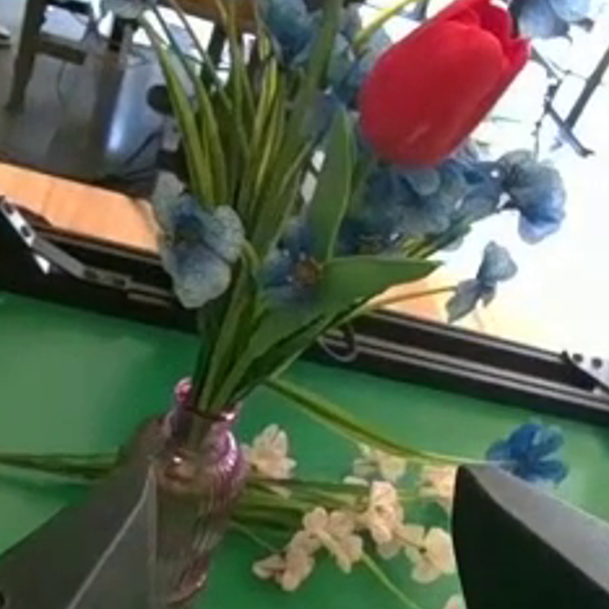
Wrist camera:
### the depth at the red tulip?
About 208 millimetres.

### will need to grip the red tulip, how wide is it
About 30 millimetres.

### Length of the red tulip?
About 45 millimetres.

